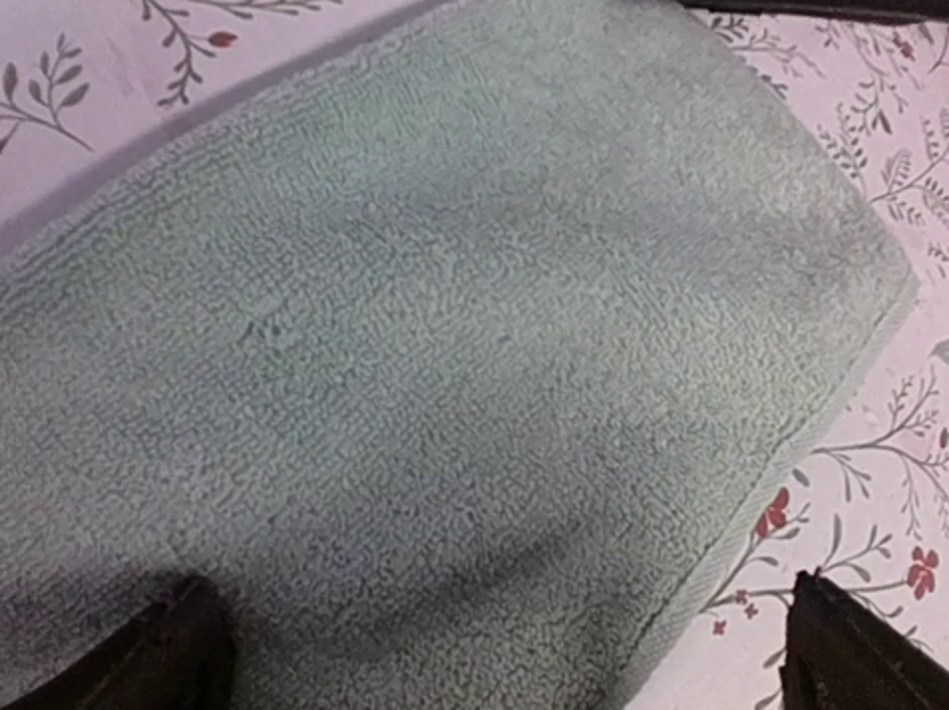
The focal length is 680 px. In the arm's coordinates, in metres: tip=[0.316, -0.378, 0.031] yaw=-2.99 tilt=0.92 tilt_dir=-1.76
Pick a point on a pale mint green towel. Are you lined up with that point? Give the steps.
Pale mint green towel: pixel (450, 351)
Going straight down, the gripper lands at: (477, 617)
Error right in the picture ≈ -0.006 m
Error up in the picture ≈ 0.045 m
Picture right, in the arm's axes = (cos(yaw), sin(yaw)) = (cos(-2.99), sin(-2.99)) = (-0.989, -0.151)
Picture up, in the arm's axes = (-sin(yaw), cos(yaw)) = (0.151, -0.989)
Move = error right × picture right + error up × picture up = -0.006 × (-0.989, -0.151) + 0.045 × (0.151, -0.989) = (0.013, -0.044) m
New position = tip + move = (0.316, -0.378) + (0.013, -0.044) = (0.329, -0.422) m
Length of the move = √(0.013² + (-0.044)²) = 0.046 m
Lined up (within 0.02 m)? 0.046 ≥ 0.02, so no
